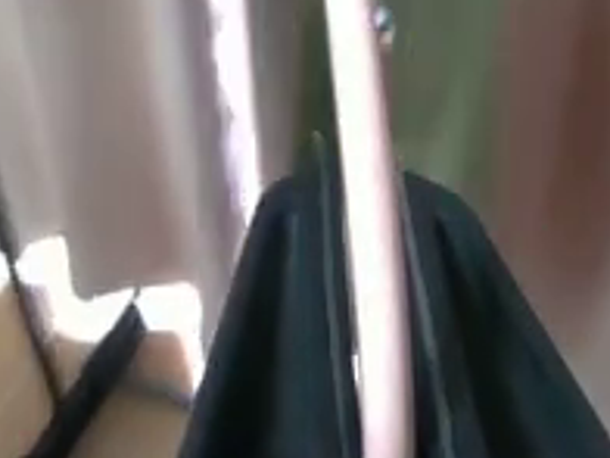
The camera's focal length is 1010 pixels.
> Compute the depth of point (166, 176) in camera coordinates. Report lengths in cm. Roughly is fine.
I'd say 109 cm.
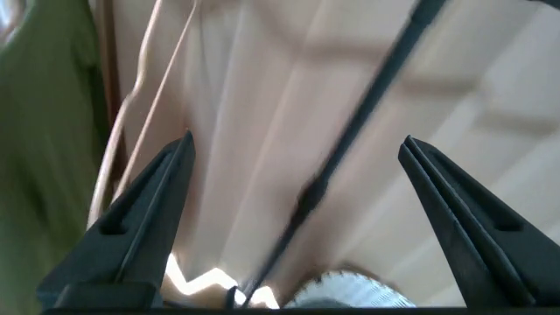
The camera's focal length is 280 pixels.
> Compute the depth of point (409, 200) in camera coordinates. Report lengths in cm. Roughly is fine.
I'd say 68 cm.
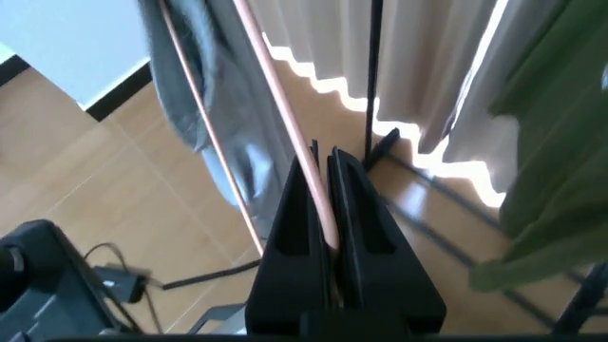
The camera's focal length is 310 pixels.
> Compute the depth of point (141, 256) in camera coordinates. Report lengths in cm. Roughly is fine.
I'd say 121 cm.
